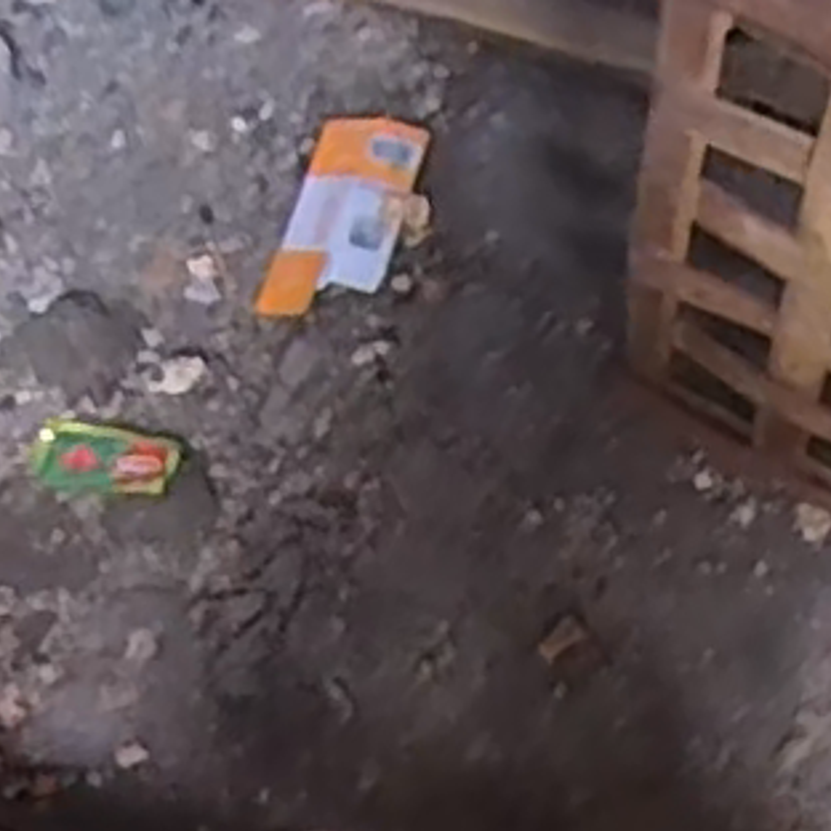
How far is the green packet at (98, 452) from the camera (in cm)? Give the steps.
Opposite edges: (30, 455), (181, 463)
Actual span ≈ 7.9 cm
Apparent span = √((181 − 30)² + (463 − 455)²) = 151 px
Focal length ≈ 1590 px
Depth = focal length × actual span ÷ apparent span = 1590 × 7.9 ÷ 151 = 83.2 cm
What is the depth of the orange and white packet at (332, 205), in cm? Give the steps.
Opposite edges: (378, 116), (300, 316)
Actual span ≈ 12.0 cm
Apparent span = √((378 − 300)² + (316 − 116)²) = 215 px
Depth = focal length × actual span ÷ apparent span = 1590 × 12.0 ÷ 215 = 88.7 cm
